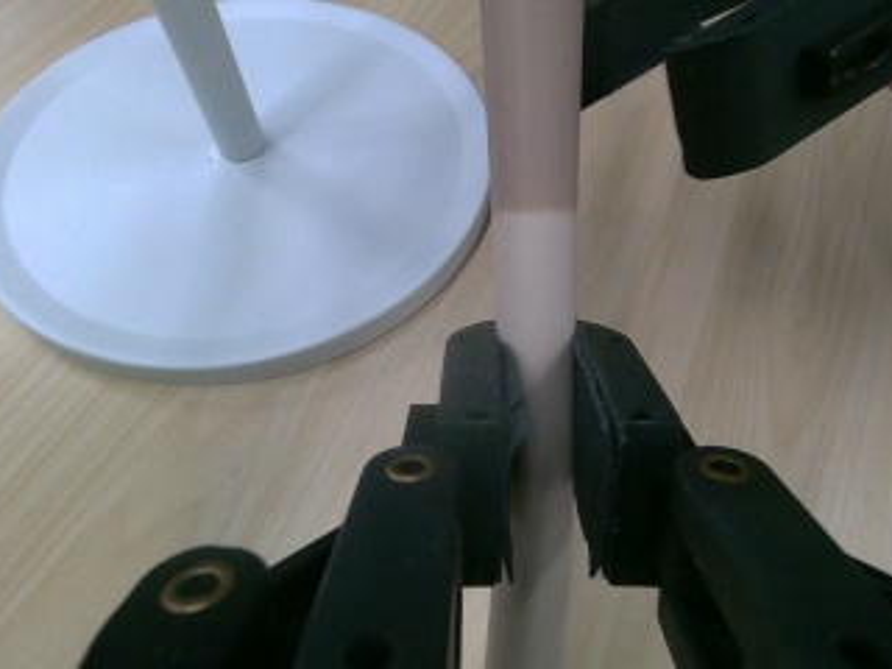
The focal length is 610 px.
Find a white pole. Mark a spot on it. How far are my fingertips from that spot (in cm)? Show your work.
Where the fingertips would meet: at (531, 369), depth ~ 11.2 cm
White pole: at (204, 62), depth ~ 20.5 cm
Forward = object depth - fingertip depth = 20.5 - 11.2 = 9.3 cm
Right of the fingertips ~ -10.3 cm
Down from the fingertips ~ -9.9 cm
Straight-line distance = sqrt(forward**2 + right**2 + down**2) = sqrt(9.3**2 + (-10.3)**2 + (-9.9)**2) = 17.0 cm
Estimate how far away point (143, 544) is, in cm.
17.6
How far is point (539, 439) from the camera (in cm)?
9.4
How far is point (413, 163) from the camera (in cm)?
24.5
